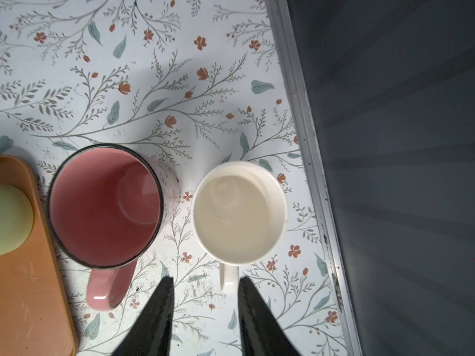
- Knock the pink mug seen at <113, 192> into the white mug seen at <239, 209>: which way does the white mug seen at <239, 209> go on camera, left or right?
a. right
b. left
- a. right
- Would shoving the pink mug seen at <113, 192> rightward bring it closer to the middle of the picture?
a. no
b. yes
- b. yes
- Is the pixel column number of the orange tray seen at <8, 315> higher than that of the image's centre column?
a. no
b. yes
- a. no
